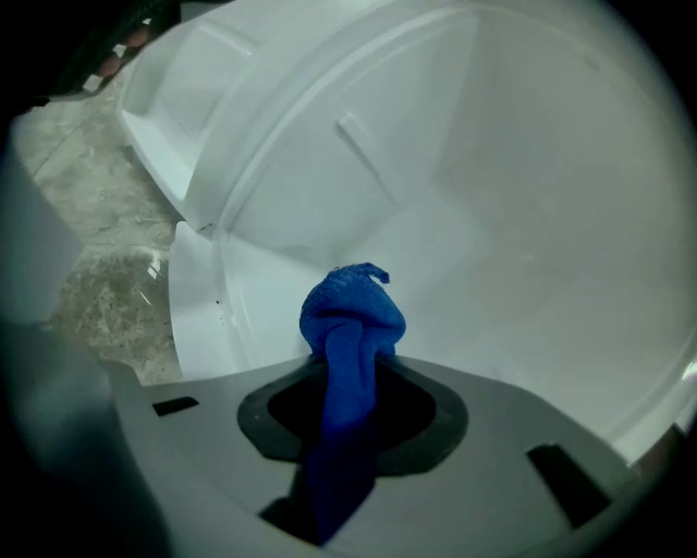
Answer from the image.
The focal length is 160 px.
Input: The surface at [368, 381] is how far from the cloth at [351, 312]?
Output: 1.7 in
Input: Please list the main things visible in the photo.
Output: Blue cloth, gripper, white rounded object, greyish floor
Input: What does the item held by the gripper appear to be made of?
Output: Fabric
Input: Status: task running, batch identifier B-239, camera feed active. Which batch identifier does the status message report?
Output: B-239
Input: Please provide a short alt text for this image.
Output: A gripper holds a blue cloth in front of a large, smooth white object.
